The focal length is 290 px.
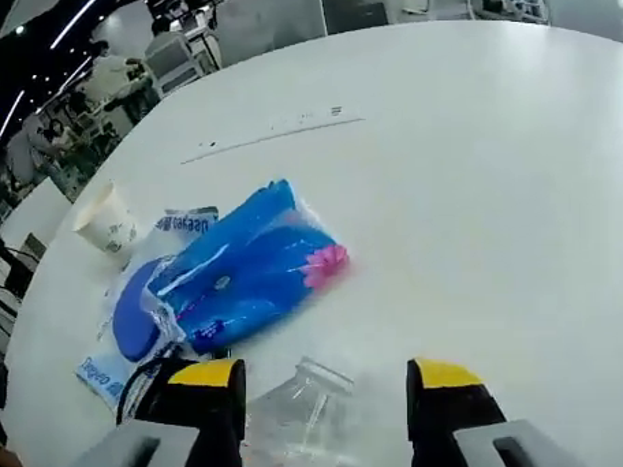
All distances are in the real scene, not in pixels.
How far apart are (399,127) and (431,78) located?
16.3 cm

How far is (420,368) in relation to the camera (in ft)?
0.276

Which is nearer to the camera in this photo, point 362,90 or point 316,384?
point 316,384

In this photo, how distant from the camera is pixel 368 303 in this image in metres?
0.191

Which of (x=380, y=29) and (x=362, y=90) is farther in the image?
(x=380, y=29)

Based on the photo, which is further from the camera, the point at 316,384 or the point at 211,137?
the point at 211,137

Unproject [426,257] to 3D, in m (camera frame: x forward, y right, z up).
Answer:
(0.199, 0.084, -0.017)

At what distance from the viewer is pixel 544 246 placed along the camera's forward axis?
16.8cm

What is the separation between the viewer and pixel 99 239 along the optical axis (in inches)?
10.46

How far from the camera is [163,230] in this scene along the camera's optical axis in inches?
11.83

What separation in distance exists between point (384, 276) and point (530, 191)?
0.515 feet

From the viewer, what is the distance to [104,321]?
0.258 meters

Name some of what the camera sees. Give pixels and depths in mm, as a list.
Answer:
- tissue pack [254, 262]: 196 mm
- cup [104, 221]: 261 mm
- table [514, 146]: 239 mm
- bottle [294, 425]: 151 mm

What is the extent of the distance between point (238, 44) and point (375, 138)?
0.928 metres

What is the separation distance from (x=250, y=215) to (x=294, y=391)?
4.86 inches

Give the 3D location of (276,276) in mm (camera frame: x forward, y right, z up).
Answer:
(192, -23, -29)

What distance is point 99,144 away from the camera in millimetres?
3251

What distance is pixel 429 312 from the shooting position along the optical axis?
17.3cm
